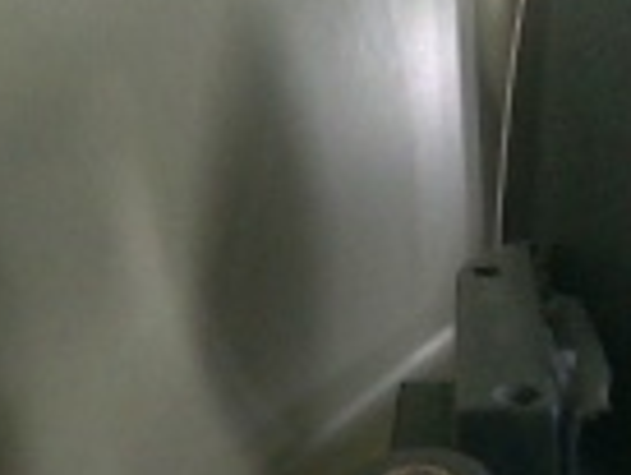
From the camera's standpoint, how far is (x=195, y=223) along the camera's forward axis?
15.7 cm

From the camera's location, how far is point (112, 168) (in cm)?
14.2

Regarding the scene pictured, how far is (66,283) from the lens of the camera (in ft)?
0.448

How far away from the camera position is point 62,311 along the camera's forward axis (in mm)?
136

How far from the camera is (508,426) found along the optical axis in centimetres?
8.1

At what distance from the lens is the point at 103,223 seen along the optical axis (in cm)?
14.2

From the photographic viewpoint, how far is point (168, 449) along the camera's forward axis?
155 millimetres

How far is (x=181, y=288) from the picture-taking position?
0.510 feet
